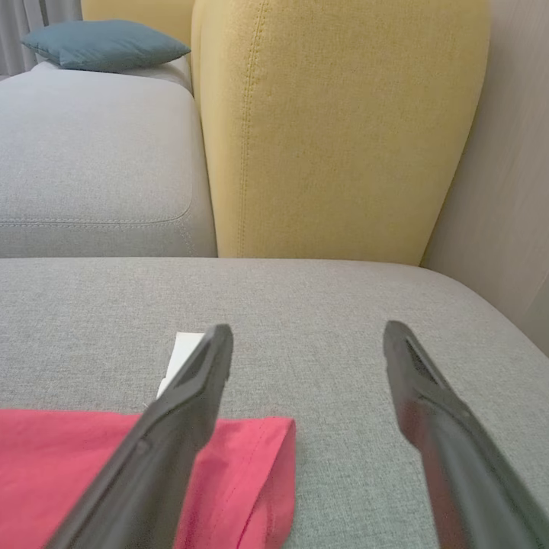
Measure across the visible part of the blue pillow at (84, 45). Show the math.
Real span ≈ 56.5 cm
Edge pixels: (27, 45), (186, 45)
Apparent span = 186 − 27 = 159 px
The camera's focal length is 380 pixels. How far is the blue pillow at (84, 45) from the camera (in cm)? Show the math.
Distance from the camera = focal length × real span ÷ apparent span = 380 × 56.5 ÷ 159 = 135.0 cm
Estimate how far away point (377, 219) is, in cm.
49.8
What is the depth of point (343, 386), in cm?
25.2
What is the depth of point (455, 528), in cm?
6.3
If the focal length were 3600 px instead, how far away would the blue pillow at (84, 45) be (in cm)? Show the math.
Distance from the camera = focal length × real span ÷ apparent span = 3600 × 56.5 ÷ 159 = 1279.2 cm
